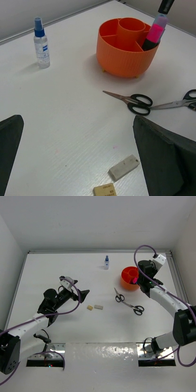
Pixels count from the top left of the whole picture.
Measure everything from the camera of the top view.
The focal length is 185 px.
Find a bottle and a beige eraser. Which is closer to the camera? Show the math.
Bottle: pixel (42, 44), depth ~ 42.8 cm
Beige eraser: pixel (104, 192), depth ~ 28.9 cm
Compare the depths: 28.9 < 42.8
Closer to the camera: beige eraser
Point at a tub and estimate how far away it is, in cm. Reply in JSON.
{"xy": [121, 61], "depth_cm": 41.2}
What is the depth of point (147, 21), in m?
0.677
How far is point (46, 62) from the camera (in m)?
0.470
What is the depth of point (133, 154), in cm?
34.4
